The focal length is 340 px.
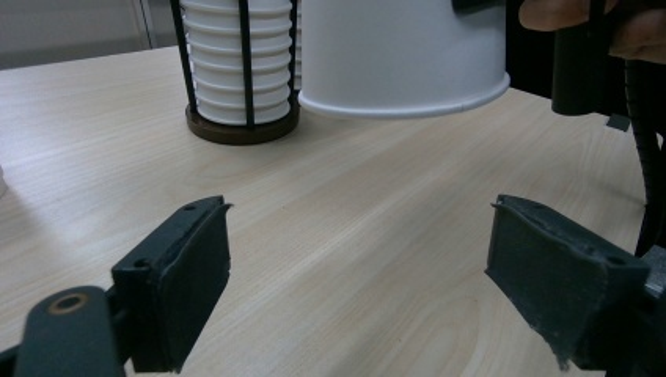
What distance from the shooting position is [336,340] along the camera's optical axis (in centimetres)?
16.1

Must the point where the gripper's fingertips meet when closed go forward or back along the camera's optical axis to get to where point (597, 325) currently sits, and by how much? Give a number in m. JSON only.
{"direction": "back", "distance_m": 0.050}

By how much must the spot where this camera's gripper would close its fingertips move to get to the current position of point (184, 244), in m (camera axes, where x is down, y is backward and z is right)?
(0.004, 0.040, -0.041)

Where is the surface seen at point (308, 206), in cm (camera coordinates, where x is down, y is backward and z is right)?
(1.2, -23.8, -1.7)

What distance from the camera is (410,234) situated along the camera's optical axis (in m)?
0.223

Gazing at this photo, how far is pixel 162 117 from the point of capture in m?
0.330

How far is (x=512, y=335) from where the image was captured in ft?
0.557

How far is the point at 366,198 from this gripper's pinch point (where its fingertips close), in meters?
0.137

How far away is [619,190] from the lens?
28.1 cm

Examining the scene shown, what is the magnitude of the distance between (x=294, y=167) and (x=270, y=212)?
5.8 centimetres

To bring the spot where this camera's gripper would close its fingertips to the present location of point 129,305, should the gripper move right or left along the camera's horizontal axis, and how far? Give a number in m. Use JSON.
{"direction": "left", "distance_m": 0.048}

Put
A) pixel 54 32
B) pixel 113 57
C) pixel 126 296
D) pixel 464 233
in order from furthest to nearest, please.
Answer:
1. pixel 54 32
2. pixel 113 57
3. pixel 464 233
4. pixel 126 296

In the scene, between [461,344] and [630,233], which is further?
[630,233]

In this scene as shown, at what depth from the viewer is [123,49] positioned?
1.479 m

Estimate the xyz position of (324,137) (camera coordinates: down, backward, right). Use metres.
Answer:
(-0.048, -0.319, -0.008)

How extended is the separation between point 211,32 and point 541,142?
322mm

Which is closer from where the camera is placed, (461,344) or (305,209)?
(461,344)

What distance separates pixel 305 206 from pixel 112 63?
382 mm

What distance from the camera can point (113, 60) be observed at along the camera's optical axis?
1.493ft

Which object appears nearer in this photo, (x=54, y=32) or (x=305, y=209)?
(x=305, y=209)

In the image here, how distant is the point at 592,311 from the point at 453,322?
0.392ft

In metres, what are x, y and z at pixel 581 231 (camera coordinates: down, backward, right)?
(0.009, -0.074, 0.054)

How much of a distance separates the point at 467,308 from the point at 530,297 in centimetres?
11.0

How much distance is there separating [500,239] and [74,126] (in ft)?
1.165

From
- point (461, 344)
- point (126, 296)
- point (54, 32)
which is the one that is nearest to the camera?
point (126, 296)

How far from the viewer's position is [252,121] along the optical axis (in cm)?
28.9

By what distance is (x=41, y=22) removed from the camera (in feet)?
4.099
